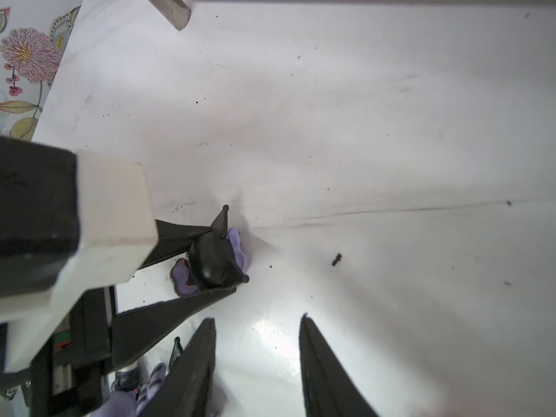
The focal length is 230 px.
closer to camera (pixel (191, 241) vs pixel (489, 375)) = pixel (489, 375)
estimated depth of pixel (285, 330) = 6.2 inches
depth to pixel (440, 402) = 4.9 inches
